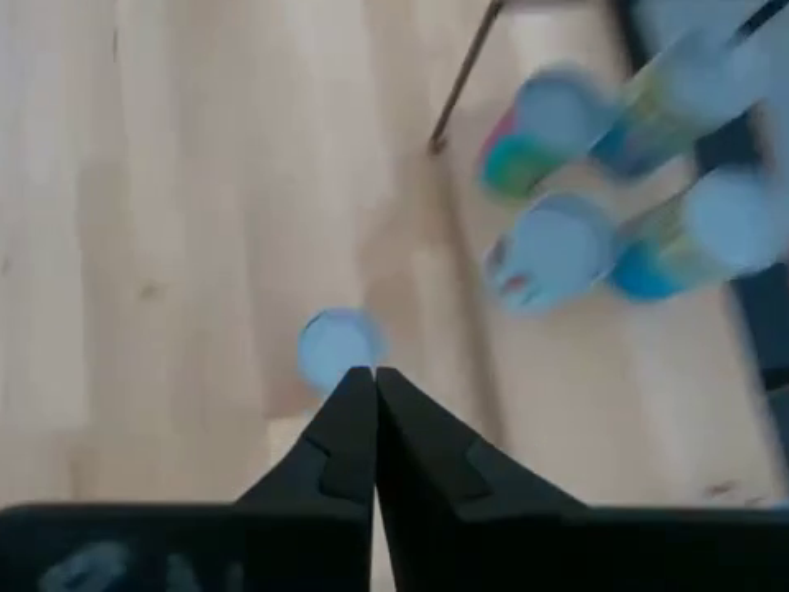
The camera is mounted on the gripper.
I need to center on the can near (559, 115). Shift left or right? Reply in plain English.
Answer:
In this image, the can near (559, 115) sits on the gripper's right.
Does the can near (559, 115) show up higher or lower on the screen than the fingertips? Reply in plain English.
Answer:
In the photo, the can near (559, 115) appears higher than the fingertips.
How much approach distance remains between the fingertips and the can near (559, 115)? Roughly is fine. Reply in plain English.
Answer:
To be level with the can near (559, 115), the gripper must still advance 11 in.
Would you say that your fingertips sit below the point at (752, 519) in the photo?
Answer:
No.
